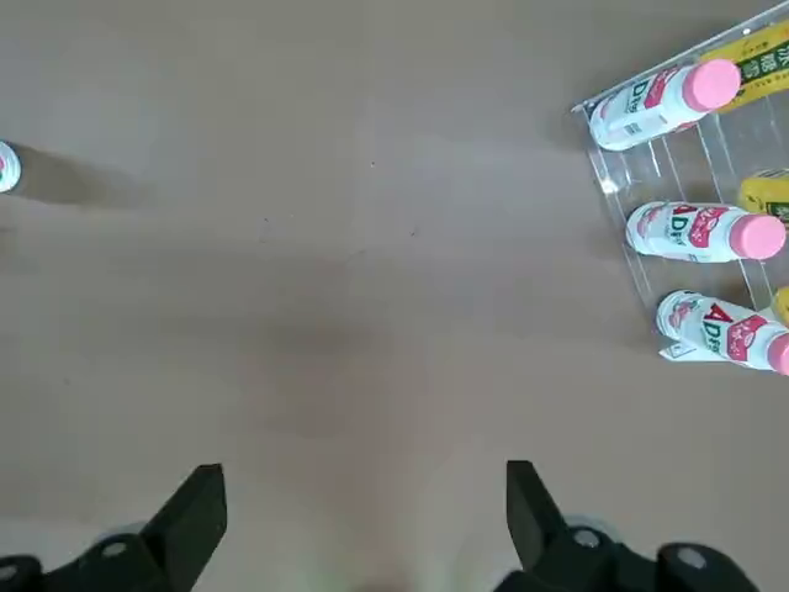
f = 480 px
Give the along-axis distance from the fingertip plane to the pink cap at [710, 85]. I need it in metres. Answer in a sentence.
The forward offset of the pink cap at [710, 85] from the gripper's fingertips along the tool axis is 0.270 m.
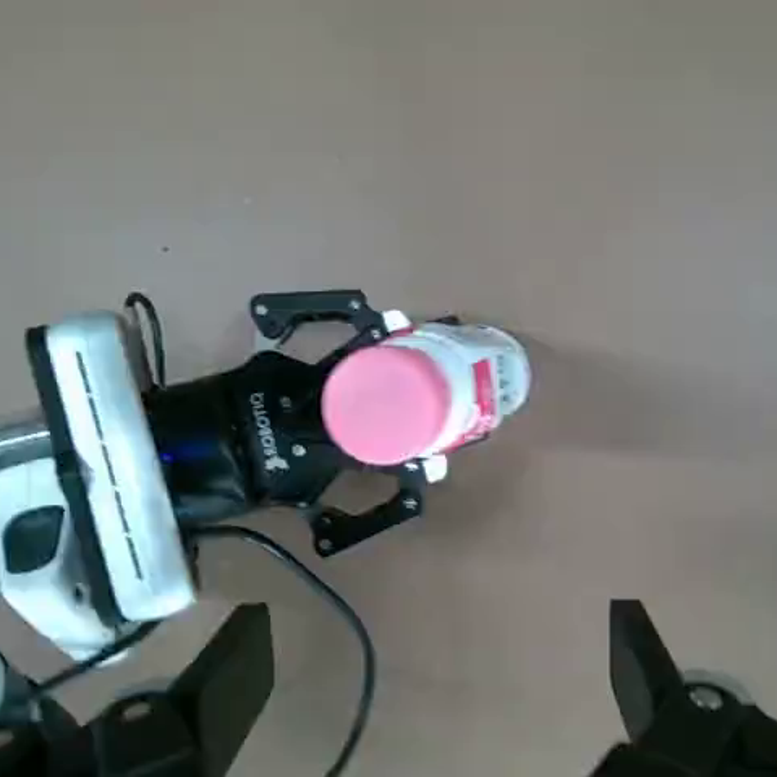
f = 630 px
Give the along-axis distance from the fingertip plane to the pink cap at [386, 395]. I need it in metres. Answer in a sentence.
The forward offset of the pink cap at [386, 395] from the gripper's fingertips along the tool axis is 0.056 m.
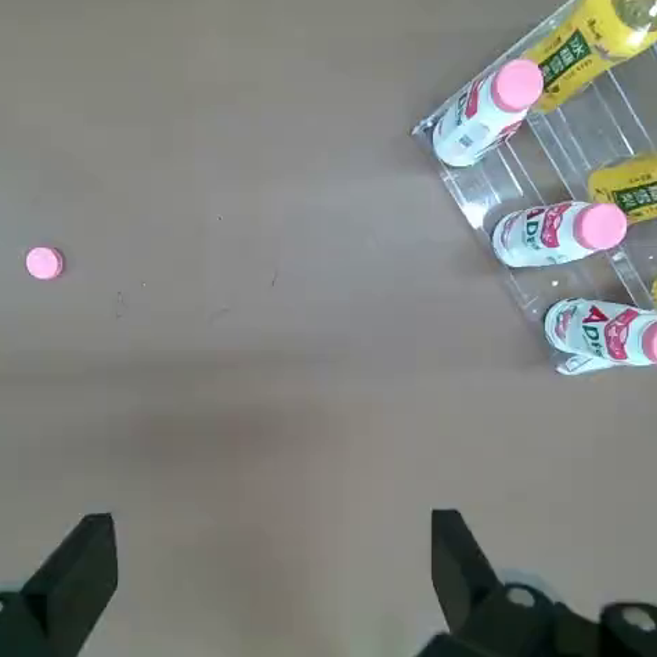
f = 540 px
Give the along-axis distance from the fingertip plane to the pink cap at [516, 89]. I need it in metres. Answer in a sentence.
The forward offset of the pink cap at [516, 89] from the gripper's fingertips along the tool axis is 0.319 m.
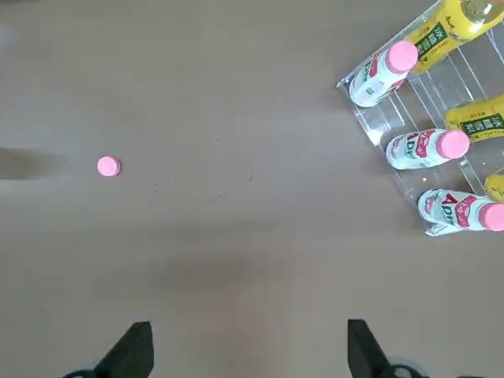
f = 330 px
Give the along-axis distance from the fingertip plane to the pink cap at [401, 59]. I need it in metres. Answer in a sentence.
The forward offset of the pink cap at [401, 59] from the gripper's fingertips along the tool axis is 0.317 m.
